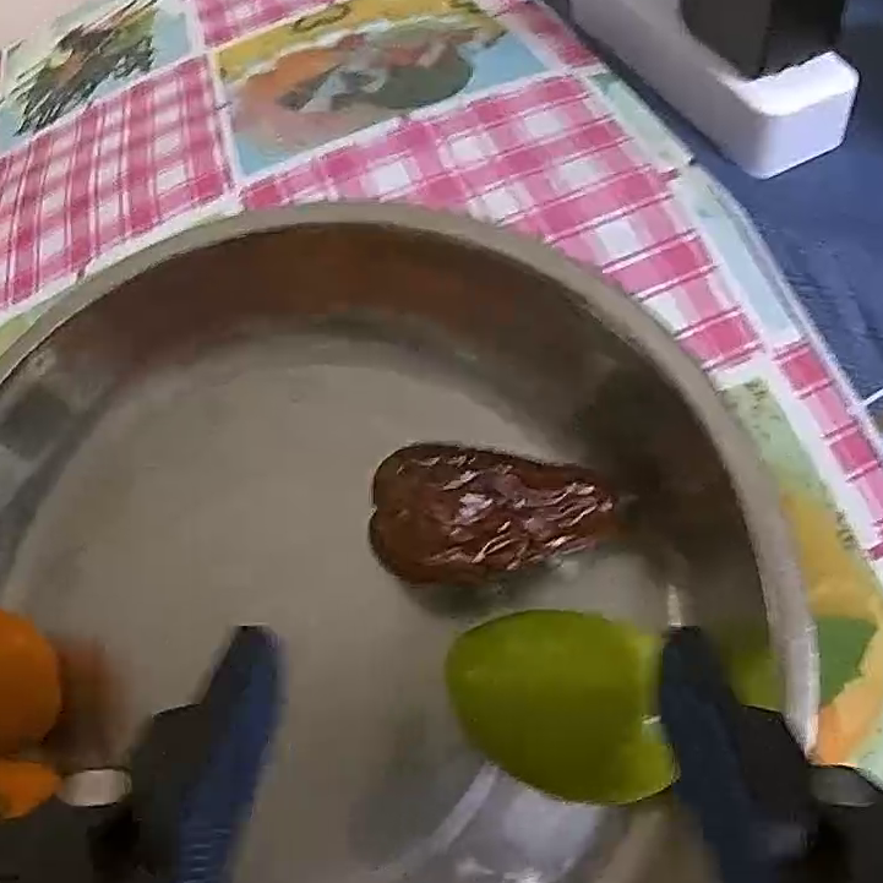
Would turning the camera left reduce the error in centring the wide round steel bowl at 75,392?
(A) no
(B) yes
B
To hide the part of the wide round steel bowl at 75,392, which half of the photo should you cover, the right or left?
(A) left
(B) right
A
